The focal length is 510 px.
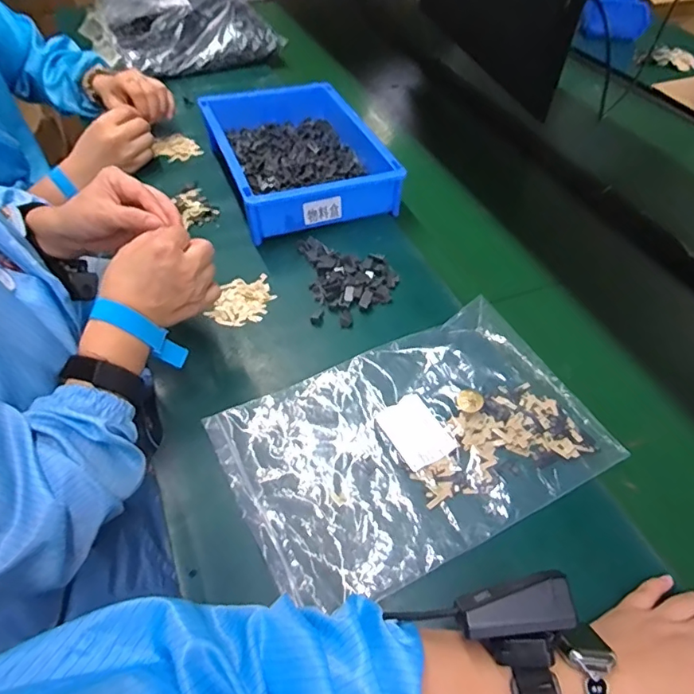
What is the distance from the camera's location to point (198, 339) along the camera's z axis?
58.4 centimetres

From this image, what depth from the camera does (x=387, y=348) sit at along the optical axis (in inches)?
21.19

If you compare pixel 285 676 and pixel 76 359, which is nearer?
pixel 285 676

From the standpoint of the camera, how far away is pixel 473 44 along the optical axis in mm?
918

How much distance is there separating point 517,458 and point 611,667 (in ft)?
0.628

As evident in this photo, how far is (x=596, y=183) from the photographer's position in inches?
31.64

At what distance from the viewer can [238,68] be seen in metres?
1.077

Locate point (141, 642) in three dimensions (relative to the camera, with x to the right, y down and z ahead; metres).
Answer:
(-0.115, 0.166, 0.276)

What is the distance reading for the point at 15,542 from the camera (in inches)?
13.90

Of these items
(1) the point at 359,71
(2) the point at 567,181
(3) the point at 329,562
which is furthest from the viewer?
(1) the point at 359,71

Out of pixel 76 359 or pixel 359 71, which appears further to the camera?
pixel 359 71

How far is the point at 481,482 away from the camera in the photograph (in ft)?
1.403

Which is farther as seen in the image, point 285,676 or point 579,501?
point 579,501

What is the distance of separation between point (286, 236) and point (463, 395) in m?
0.342

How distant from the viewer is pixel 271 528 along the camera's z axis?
0.404 meters

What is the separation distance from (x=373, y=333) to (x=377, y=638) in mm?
339

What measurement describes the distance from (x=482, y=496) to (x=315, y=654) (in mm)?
206

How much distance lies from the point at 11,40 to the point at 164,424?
813mm

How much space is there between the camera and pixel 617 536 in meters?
0.387

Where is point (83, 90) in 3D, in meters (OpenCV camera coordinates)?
(-0.438, -0.423, 0.943)

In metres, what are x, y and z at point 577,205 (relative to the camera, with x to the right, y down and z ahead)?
(0.390, -0.235, 0.856)

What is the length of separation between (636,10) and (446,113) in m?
0.572

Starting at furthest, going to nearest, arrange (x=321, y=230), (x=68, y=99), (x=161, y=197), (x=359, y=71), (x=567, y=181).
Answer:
(x=359, y=71) → (x=68, y=99) → (x=567, y=181) → (x=321, y=230) → (x=161, y=197)
